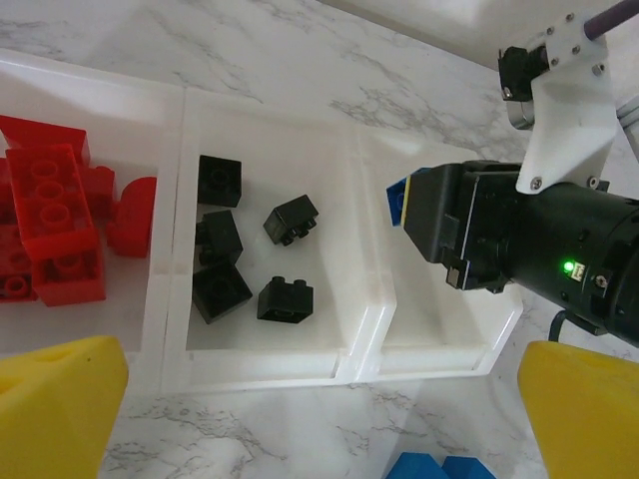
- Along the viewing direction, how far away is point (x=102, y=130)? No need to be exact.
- about 26 cm
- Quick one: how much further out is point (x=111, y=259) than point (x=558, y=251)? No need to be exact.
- about 9 cm
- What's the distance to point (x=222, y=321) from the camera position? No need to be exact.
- about 27 cm
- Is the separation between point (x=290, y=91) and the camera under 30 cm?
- no
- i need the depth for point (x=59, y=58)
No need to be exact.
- about 31 cm
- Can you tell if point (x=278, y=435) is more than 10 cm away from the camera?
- yes
